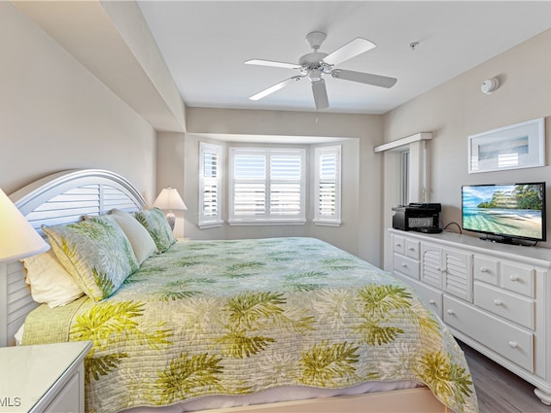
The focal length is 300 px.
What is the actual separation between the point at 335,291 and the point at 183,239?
9.16 ft

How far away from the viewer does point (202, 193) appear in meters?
4.54

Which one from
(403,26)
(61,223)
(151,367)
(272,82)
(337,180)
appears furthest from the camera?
(337,180)

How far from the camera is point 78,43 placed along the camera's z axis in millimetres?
1724

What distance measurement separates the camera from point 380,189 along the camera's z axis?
15.6 feet

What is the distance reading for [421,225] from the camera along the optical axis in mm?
3381

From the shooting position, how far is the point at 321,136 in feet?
15.0

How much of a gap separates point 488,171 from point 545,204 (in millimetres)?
706

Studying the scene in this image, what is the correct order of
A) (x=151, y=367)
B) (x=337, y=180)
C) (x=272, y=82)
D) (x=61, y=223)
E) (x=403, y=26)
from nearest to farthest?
(x=151, y=367), (x=61, y=223), (x=403, y=26), (x=272, y=82), (x=337, y=180)

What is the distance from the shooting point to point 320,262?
2.15m

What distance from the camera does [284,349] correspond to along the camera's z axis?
142cm

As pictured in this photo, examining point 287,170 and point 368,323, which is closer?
point 368,323

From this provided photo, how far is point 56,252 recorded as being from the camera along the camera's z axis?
1.39 meters

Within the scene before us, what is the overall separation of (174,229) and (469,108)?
151 inches

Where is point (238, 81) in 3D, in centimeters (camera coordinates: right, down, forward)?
(-42, -142, 333)

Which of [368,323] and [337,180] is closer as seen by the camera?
[368,323]

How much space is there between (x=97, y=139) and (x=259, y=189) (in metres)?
3.00

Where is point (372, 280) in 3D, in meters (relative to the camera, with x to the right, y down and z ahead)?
(0.56, 0.43, 1.73)

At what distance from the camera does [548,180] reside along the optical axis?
236 centimetres

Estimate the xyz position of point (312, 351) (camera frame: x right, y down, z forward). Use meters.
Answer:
(0.18, 0.70, 1.44)

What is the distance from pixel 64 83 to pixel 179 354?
5.73ft

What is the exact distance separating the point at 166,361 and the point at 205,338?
0.62ft

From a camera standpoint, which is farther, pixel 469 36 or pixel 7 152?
pixel 469 36
